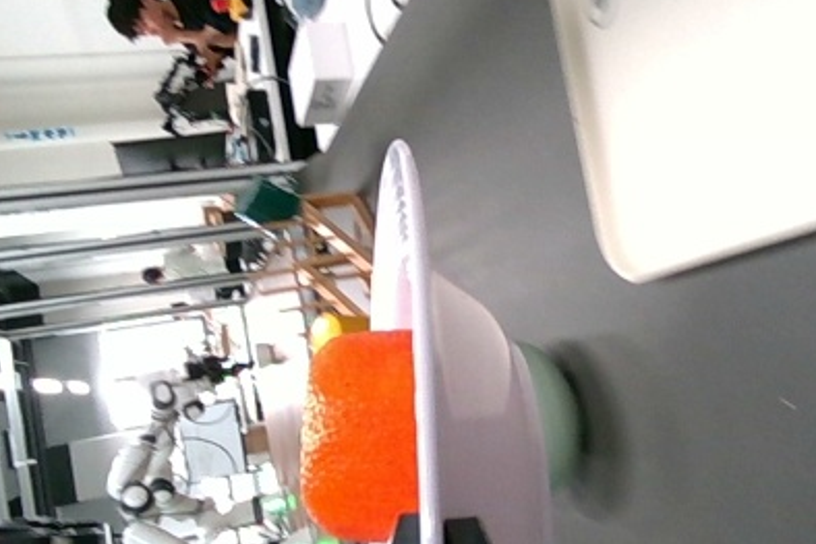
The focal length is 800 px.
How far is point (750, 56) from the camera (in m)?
0.36
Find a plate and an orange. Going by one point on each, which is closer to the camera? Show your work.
Plate: pixel (438, 391), depth ≈ 15.3 cm
Orange: pixel (359, 431), depth ≈ 21.2 cm
Compare the depths: 15.3 < 21.2
Closer: plate
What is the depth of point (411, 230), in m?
0.17
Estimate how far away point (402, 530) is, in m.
0.15
